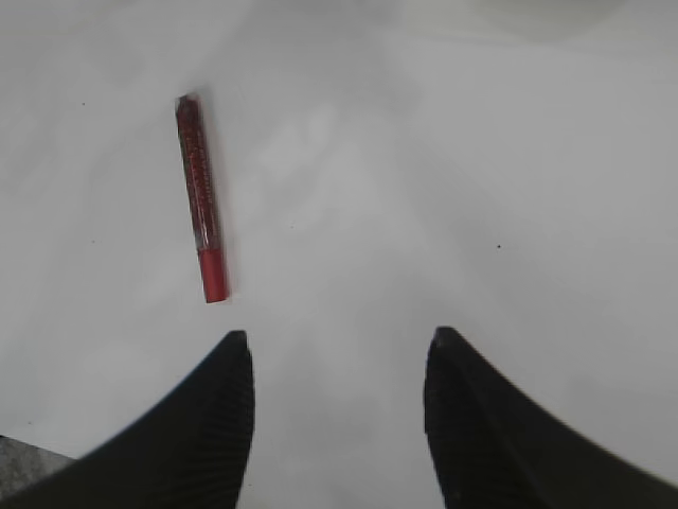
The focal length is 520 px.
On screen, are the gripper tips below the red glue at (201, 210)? yes
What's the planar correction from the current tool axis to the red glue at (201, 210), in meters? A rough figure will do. left: 0.08 / down: 0.05
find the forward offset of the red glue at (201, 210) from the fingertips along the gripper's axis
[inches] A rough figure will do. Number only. 8
